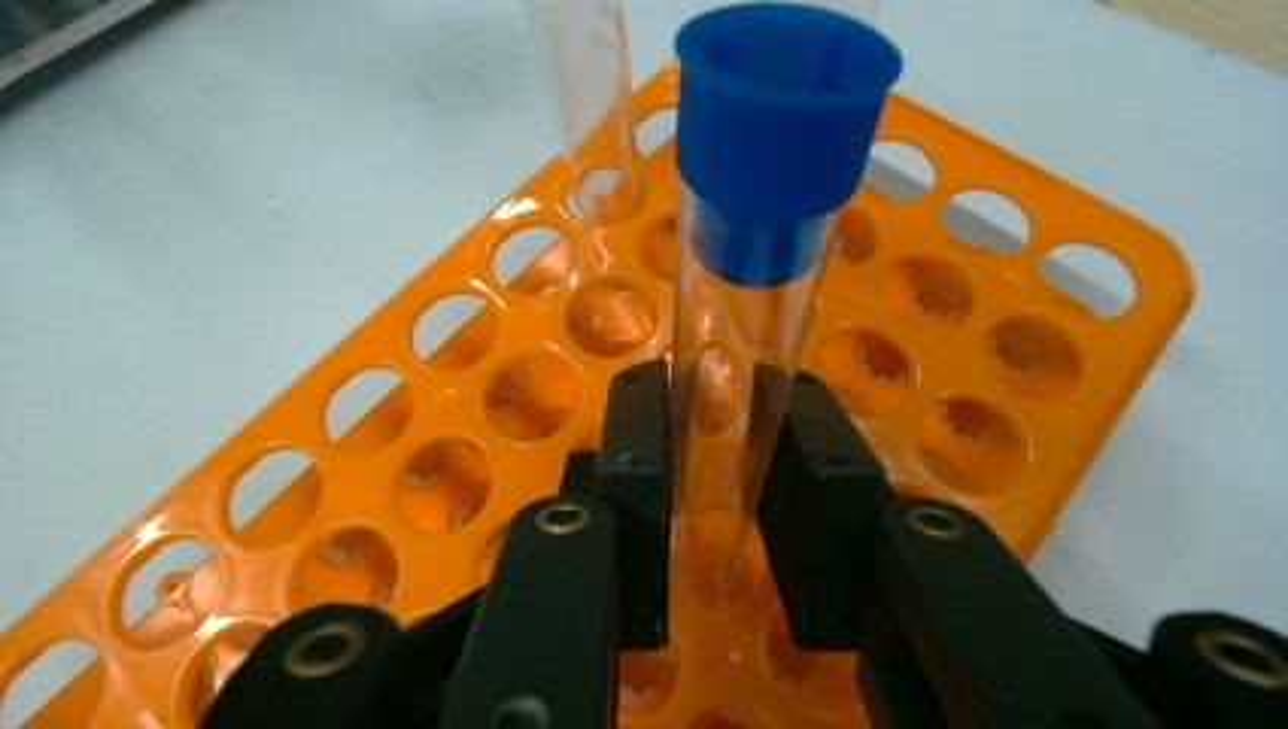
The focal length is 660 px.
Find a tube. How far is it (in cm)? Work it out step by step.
Pixel: (584, 77)
Edge pixels: (553, 115), (630, 98)
Apparent size = √((630 - 553)² + (115 - 98)²) = 79 px
Actual size ≈ 1.4 cm
Distance from the camera = focal length × actual size / apparent size = 660 × 1.4 / 79 = 11.7 cm
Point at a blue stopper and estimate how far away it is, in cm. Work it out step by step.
Pixel: (788, 68)
Edge pixels: (678, 144), (870, 144)
Apparent size = 870 - 678 = 192 px
Actual size ≈ 1.3 cm
Distance from the camera = focal length × actual size / apparent size = 660 × 1.3 / 192 = 4.5 cm
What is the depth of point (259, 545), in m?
0.117
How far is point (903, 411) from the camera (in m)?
0.120
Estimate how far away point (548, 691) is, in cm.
4.8
